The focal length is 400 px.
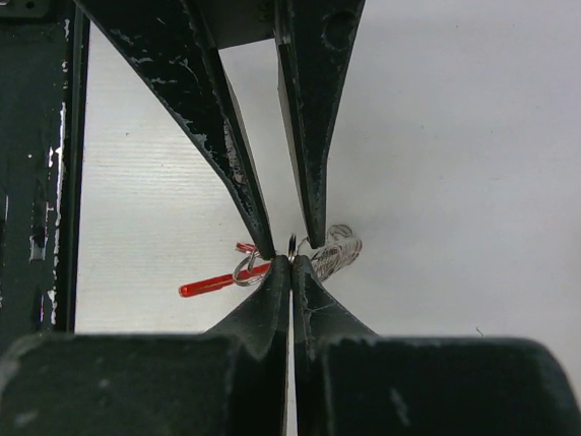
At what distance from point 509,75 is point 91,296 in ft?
1.231

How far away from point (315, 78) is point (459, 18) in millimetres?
300

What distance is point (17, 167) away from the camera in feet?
0.988

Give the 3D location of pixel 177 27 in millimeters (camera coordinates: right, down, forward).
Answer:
(-23, -38, 80)

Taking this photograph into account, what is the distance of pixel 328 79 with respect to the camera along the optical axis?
3.82 inches

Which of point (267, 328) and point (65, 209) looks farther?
point (65, 209)

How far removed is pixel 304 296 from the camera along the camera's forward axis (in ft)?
0.331

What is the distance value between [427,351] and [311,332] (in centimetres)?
4.7

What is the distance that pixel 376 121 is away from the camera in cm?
31.6

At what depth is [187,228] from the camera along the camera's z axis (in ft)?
0.993

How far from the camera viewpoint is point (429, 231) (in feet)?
1.010

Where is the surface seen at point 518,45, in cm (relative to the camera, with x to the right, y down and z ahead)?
(19.2, -14.6, 32.7)

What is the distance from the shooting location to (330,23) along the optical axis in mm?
86

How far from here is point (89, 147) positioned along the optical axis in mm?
307

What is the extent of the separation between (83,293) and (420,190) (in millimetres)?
268

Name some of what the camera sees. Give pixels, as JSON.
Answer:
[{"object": "thin silver keyring", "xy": [294, 245]}, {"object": "smaller ring", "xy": [246, 269]}]

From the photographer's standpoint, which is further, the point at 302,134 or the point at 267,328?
the point at 302,134

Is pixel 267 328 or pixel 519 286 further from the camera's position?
pixel 519 286
